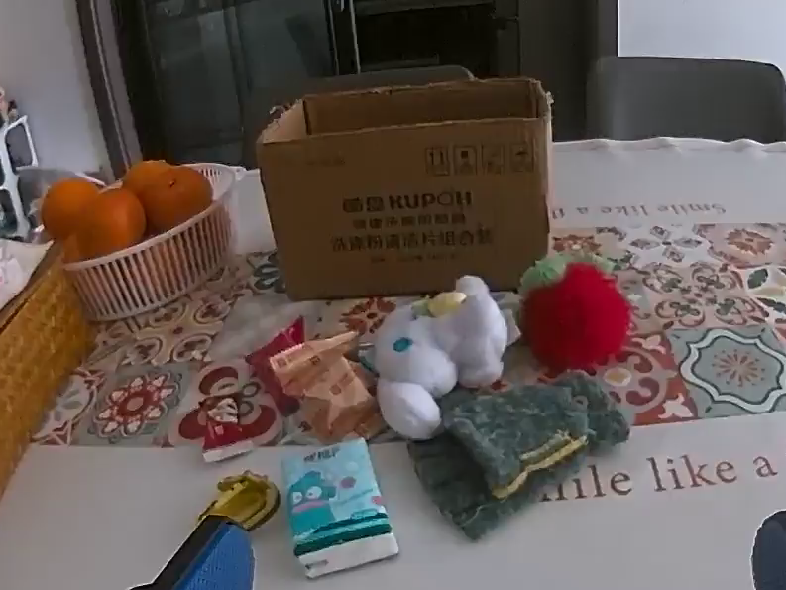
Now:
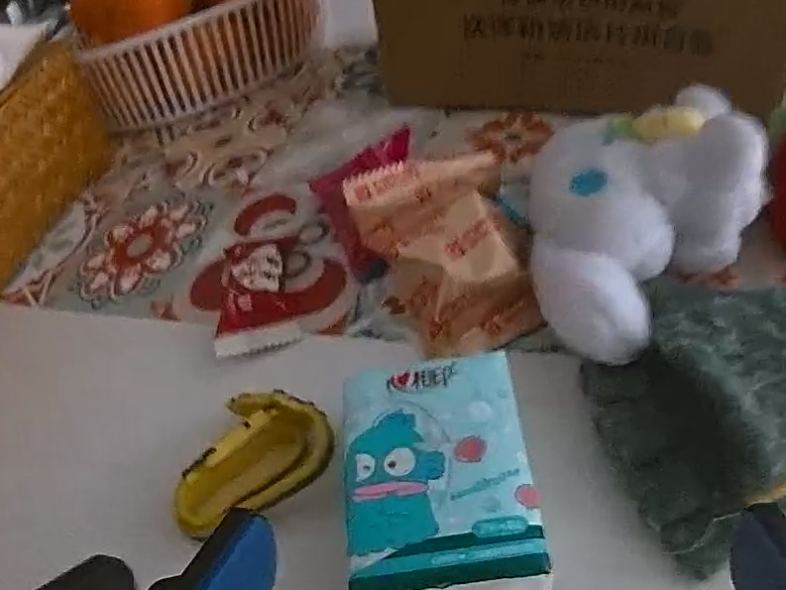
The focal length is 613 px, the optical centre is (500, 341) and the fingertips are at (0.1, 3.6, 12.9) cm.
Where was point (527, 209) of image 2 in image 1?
[374, 362]
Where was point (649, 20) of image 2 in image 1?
[448, 227]
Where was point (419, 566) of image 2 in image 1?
[327, 535]
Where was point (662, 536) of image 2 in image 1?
[453, 519]
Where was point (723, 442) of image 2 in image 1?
[477, 466]
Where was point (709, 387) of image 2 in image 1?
[465, 439]
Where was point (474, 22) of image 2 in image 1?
[338, 241]
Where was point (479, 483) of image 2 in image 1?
[353, 496]
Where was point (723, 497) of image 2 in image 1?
[484, 496]
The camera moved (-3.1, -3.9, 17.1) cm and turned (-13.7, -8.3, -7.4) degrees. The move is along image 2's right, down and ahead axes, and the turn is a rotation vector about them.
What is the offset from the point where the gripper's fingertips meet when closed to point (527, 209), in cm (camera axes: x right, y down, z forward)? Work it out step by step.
In image 1: (374, 362)
Lens distortion: too large to triangulate
Depth by eye ~ 23.0 cm
Right of the camera = (x - centre x) * depth / focal length = (527 - 500) * 23.0 / 613 = 1.0 cm
Down from the camera = (y - centre y) * depth / focal length = (209 - 341) * 23.0 / 613 = -5.0 cm
Offset = (right, down, depth) - fingertips = (1.0, -5.0, 23.0) - (0.1, 3.6, 12.9) = (0.9, -8.6, 10.1) cm
Between the fingers? no
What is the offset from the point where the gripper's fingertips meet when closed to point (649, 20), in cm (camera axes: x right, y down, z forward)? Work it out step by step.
In image 1: (448, 227)
Lens distortion: too large to triangulate
Depth by eye ~ 27.4 cm
Right of the camera ~ 7.6 cm
Down from the camera ~ -16.3 cm
Offset = (right, down, depth) - fingertips = (7.6, -16.3, 27.4) - (0.1, 3.6, 12.9) = (7.5, -19.9, 14.5) cm
Between the fingers? no
